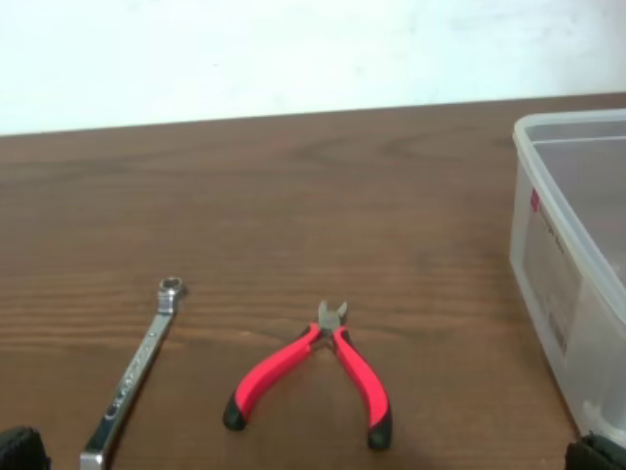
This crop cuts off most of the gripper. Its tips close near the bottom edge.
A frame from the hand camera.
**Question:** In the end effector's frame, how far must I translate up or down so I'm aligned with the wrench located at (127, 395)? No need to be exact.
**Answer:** Down by 12 cm

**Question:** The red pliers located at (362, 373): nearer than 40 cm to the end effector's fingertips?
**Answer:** Yes

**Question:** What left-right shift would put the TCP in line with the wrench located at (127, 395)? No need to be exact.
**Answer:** Left by 10 cm

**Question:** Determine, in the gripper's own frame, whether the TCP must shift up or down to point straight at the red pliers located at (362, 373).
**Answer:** Down

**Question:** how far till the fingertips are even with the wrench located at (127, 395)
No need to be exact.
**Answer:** Around 17 cm

